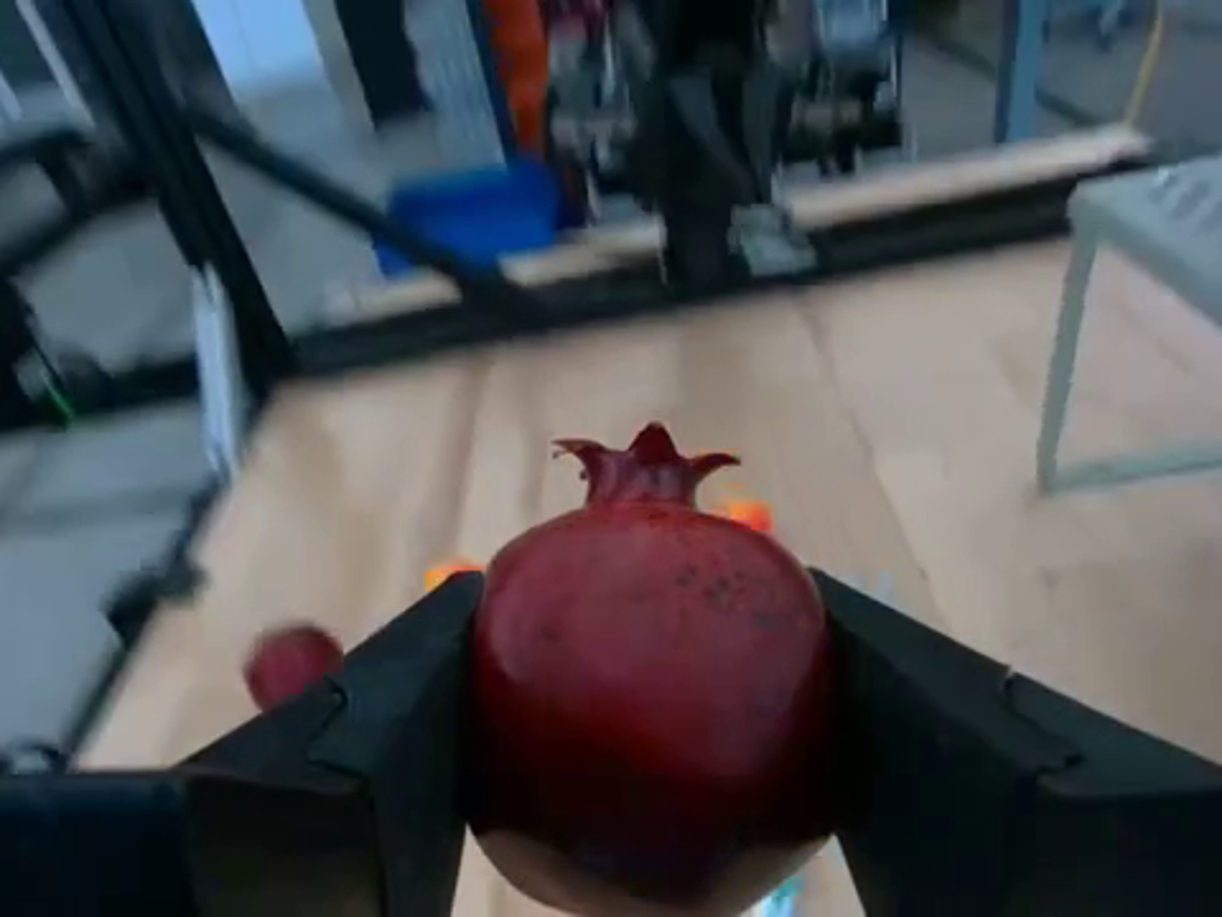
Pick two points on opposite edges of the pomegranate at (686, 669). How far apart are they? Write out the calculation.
Physical span ≈ 3.7 cm
Endpoints: (474, 669), (831, 669)
Apparent span = 831 - 474 = 357 px
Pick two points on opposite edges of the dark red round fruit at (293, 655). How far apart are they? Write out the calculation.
Physical span ≈ 4.2 cm
Endpoints: (247, 682), (329, 636)
Apparent span = √((329 - 247)² + (682 - 636)²) = 94 px
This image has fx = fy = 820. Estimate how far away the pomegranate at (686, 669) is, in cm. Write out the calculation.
Distance = focal length × physical span / apparent span = 820 × 3.7 / 357 = 8.5 cm
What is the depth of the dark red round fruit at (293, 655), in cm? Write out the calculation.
Distance = focal length × physical span / apparent span = 820 × 4.2 / 94 = 36.6 cm
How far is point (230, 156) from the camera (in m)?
0.574
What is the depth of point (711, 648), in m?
0.083
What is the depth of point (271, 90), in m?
5.034
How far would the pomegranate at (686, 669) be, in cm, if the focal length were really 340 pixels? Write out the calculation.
Distance = focal length × physical span / apparent span = 340 × 3.7 / 357 = 3.5 cm
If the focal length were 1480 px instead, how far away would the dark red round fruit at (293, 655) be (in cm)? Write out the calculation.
Distance = focal length × physical span / apparent span = 1480 × 4.2 / 94 = 66.1 cm
